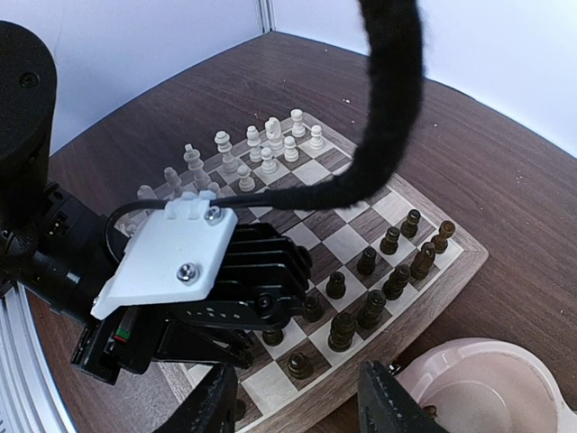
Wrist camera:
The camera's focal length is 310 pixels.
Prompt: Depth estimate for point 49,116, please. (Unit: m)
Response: Estimated at 0.067 metres.

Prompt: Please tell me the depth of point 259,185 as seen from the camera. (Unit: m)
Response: 0.315 metres from the camera.

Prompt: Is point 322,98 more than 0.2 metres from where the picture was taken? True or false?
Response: true

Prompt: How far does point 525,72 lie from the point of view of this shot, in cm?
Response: Estimated at 36.2 centimetres.

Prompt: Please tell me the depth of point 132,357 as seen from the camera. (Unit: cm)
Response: Its depth is about 11.4 centimetres.

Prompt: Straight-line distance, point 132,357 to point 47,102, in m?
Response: 0.109 metres or so.

